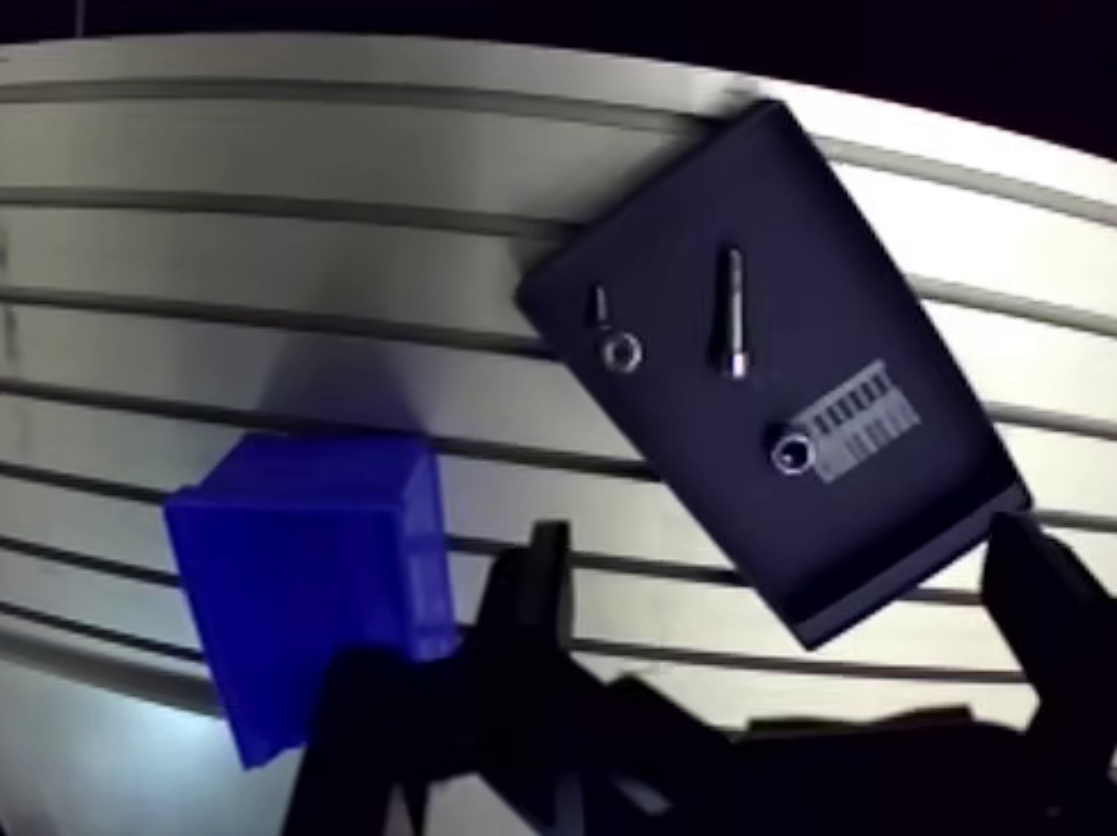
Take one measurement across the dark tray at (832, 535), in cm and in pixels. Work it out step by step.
Real size: about 13.1 cm
Edge pixels: (663, 475), (910, 290)
Size in pixels = sqrt((910 - 663)^2 + (475 - 290)^2) = 309 px
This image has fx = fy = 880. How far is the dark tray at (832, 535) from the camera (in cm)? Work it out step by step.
Depth = focal length * real size / size in pixels = 880 * 13.1 / 309 = 37.3 cm
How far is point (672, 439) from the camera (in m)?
0.374
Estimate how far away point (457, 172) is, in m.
0.334
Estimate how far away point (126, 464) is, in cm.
38.8
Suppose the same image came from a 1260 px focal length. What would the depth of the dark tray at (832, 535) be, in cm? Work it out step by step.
Depth = focal length * real size / size in pixels = 1260 * 13.1 / 309 = 53.4 cm
